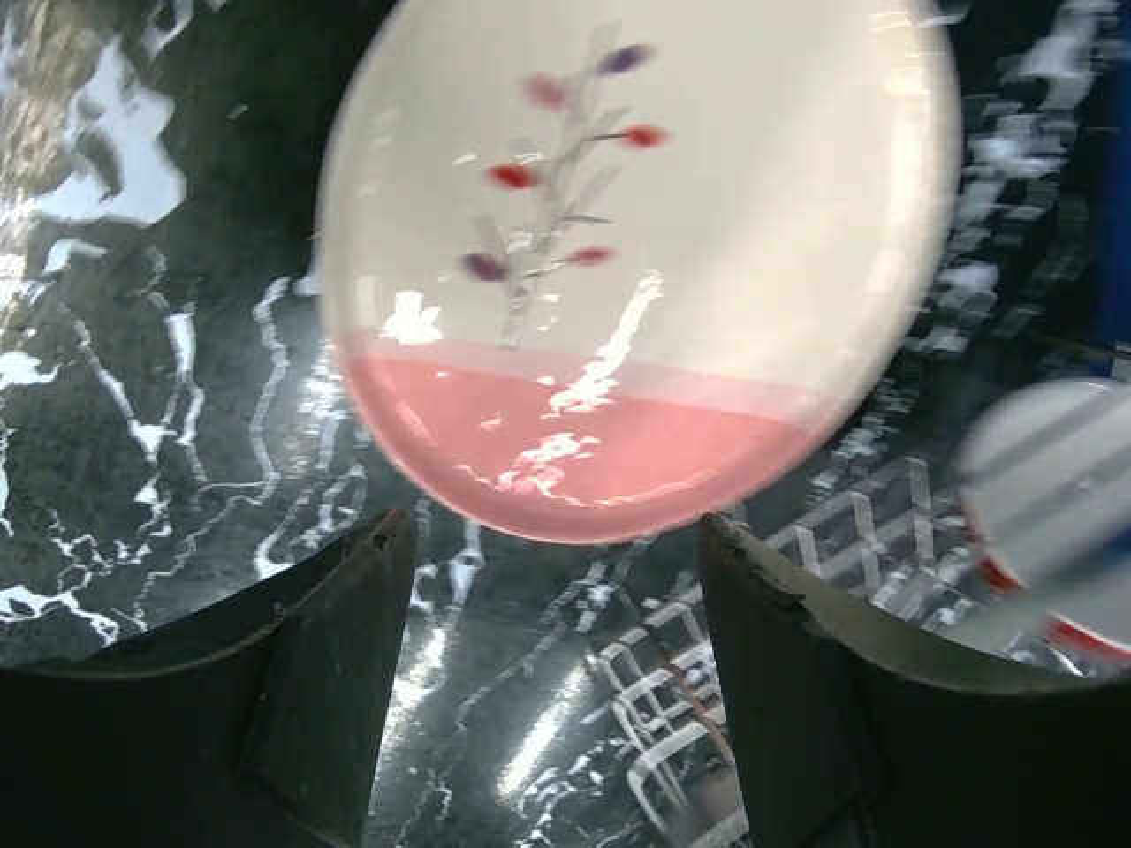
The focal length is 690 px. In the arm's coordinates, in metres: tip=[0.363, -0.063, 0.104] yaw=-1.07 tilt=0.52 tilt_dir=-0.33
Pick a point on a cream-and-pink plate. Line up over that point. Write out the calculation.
Cream-and-pink plate: at (630, 237)
Spot straight below the gripper: (460, 373)
Error right in the image ≈ 0.055 m
Error up in the image ≈ 0.037 m
Image right, in the arm's axes = (cos(yaw), sin(yaw)) = (cos(-1.07), sin(-1.07)) = (0.480, -0.877)
Image up, in the arm's axes = (-sin(yaw), cos(yaw)) = (0.877, 0.480)
Move = error right × image right + error up × image up = 0.055 × (0.480, -0.877) + 0.037 × (0.877, 0.480) = (0.059, -0.030) m
Target = tip + move = (0.363, -0.063) + (0.059, -0.030) = (0.422, -0.093) m
Length of the move = √(0.059² + (-0.030)²) = 0.066 m
Lined up before the move (within 0.02 m)? 0.066 ≥ 0.02, so no
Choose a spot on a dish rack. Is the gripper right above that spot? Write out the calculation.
Dish rack: at (886, 539)
Spot straight below the gripper: (460, 373)
Error right in the image ≈ 0.222 m
Error up in the image ≈ -0.136 m
Image right, in the arm's axes = (cos(yaw), sin(yaw)) = (cos(-1.07), sin(-1.07)) = (0.480, -0.877)
Image up, in the arm's axes = (-sin(yaw), cos(yaw)) = (0.877, 0.480)
Move = error right × image right + error up × image up = 0.222 × (0.480, -0.877) + (-0.136) × (0.877, 0.480) = (-0.013, -0.260) m
Target = tip + move = (0.363, -0.063) + (-0.013, -0.260) = (0.350, -0.323) m
Length of the move = √((-0.013)² + (-0.260)²) = 0.260 m
Lined up (within 0.02 m)? 0.260 ≥ 0.02, so no
